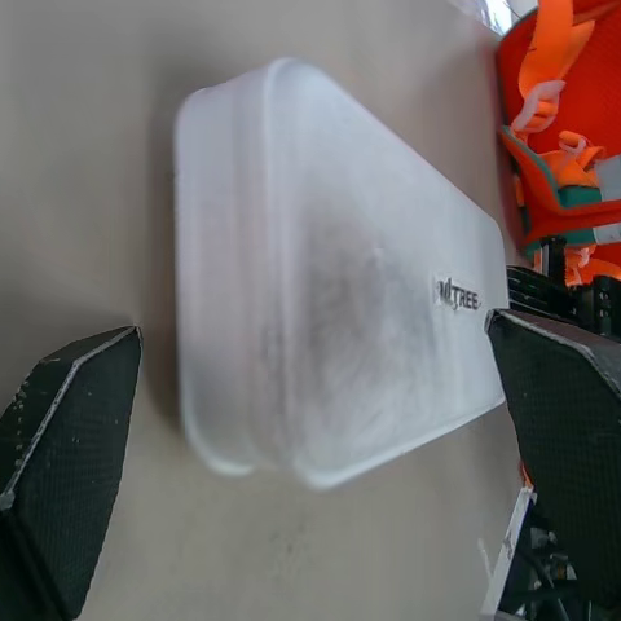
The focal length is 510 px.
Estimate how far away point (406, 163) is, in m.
0.14
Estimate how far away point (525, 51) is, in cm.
35.4
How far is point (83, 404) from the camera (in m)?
0.07
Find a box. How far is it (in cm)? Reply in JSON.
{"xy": [333, 285], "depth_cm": 9.8}
